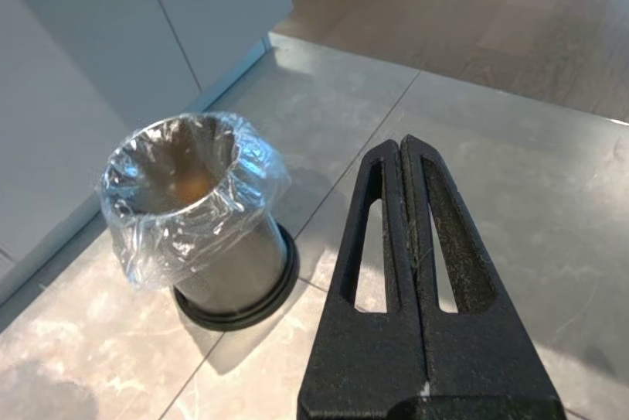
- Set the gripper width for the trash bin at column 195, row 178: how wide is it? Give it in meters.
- 0.207 meters
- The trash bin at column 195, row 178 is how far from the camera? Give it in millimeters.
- 765 millimeters
